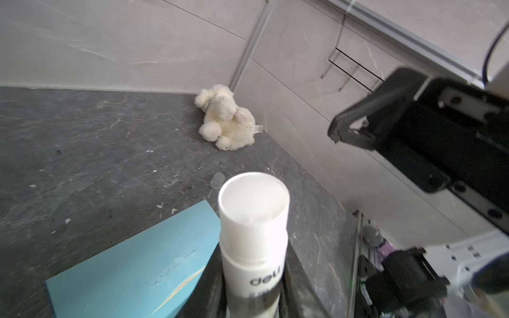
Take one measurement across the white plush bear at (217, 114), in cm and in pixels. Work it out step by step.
Real span ≈ 20.9 cm
Opposite edges: (198, 94), (245, 145)
Apparent span = √((245 − 198)² + (145 − 94)²) = 69 px
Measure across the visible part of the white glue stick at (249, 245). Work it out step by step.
Real span ≈ 2.3 cm
Opposite edges: (219, 245), (287, 245)
Apparent span = 287 − 219 = 68 px
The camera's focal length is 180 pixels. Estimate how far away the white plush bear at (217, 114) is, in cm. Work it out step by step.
Distance from the camera = focal length × real span / apparent span = 180 × 20.9 / 69 = 54.5 cm
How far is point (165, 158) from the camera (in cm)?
39.0
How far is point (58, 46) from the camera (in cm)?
35.9
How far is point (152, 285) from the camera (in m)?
0.234
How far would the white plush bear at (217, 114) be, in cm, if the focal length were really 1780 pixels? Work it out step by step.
Distance from the camera = focal length × real span / apparent span = 1780 × 20.9 / 69 = 539.2 cm
